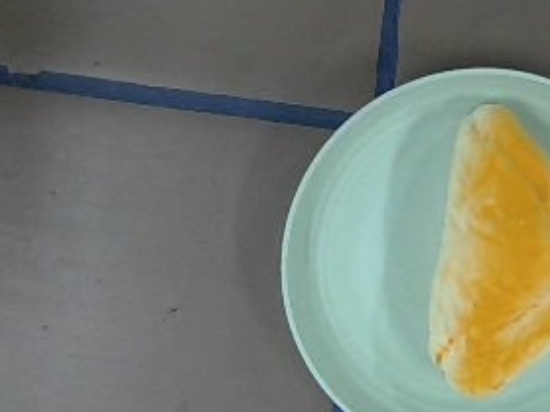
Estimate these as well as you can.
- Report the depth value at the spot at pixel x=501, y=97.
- 44.9 cm
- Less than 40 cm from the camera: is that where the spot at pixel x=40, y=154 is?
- no
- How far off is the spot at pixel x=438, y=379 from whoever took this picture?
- 47.6 cm
